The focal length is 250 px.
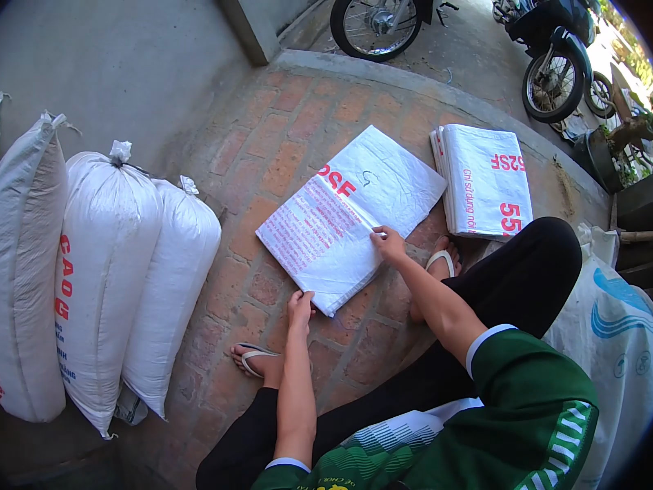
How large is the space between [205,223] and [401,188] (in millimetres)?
564

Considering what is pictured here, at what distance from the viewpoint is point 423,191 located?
713 millimetres

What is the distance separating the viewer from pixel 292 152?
0.806m

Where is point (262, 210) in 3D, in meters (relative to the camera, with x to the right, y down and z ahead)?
(-0.204, -0.110, 0.782)

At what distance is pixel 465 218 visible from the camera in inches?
22.69

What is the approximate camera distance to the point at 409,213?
2.332ft

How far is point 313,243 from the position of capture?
70.5 cm

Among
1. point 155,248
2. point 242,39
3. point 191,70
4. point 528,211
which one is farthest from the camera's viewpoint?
point 242,39

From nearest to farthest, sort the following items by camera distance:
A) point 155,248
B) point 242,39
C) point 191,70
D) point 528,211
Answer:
point 155,248 < point 528,211 < point 191,70 < point 242,39

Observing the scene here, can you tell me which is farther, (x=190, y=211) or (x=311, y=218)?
(x=311, y=218)

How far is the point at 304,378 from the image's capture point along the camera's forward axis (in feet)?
1.547

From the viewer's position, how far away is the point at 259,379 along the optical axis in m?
0.674

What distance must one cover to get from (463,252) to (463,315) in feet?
1.194

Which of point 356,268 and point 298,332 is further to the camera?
point 356,268

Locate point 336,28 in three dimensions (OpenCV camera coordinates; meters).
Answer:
(0.066, -1.027, 0.864)

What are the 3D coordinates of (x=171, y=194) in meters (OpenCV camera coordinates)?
(-0.378, -0.124, 0.522)

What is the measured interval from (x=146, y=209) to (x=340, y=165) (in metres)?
0.568

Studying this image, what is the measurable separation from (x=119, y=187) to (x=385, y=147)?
745 mm

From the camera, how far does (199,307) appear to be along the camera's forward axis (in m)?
0.761

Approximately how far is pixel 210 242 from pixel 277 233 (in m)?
0.200

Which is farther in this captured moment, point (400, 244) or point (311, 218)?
point (311, 218)

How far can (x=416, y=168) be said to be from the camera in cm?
72.8

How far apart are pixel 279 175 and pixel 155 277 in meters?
0.502
